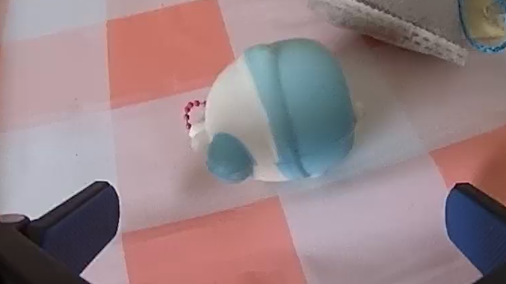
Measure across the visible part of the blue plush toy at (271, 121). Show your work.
Actual size ≈ 4.3 cm
Endpoints: (256, 45), (283, 180)
Size in the image = √((283 - 256)² + (180 - 45)²) = 138 px
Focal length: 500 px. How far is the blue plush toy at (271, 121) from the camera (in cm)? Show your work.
Distance from the camera = focal length · actual size / size in the image = 500 · 4.3 / 138 = 15.6 cm
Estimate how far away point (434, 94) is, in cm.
19.4
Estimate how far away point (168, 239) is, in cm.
15.7
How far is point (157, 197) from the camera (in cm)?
16.9
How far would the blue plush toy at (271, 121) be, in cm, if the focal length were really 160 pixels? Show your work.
Distance from the camera = focal length · actual size / size in the image = 160 · 4.3 / 138 = 5.0 cm
